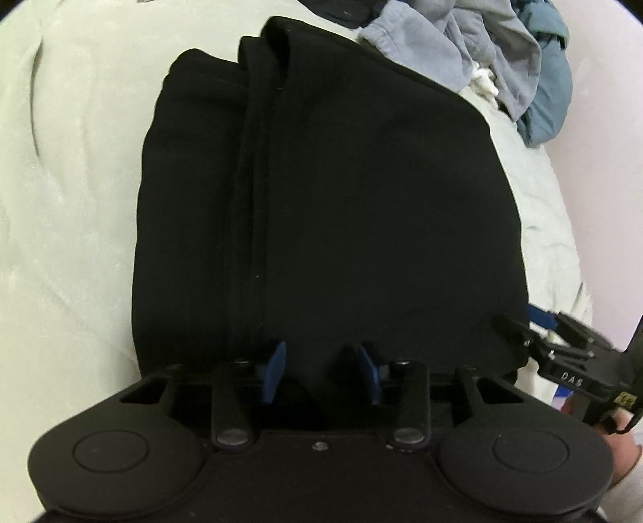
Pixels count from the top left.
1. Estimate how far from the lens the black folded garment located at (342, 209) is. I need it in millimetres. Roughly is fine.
164 mm.
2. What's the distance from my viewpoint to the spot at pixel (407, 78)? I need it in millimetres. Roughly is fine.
197 mm.
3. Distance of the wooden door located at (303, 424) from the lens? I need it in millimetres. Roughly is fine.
Not found.
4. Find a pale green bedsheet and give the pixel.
(68, 193)
